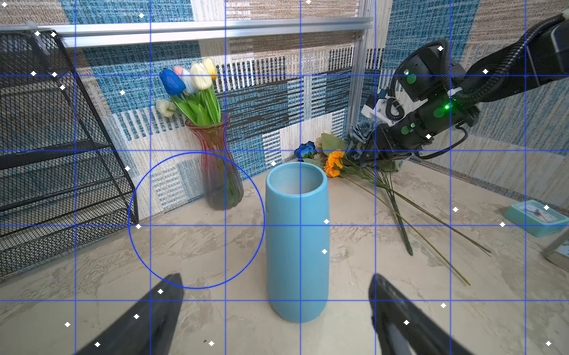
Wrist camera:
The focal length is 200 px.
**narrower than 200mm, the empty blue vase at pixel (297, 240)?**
yep

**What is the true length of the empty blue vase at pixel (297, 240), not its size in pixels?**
about 222mm

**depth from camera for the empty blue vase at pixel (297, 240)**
about 221mm

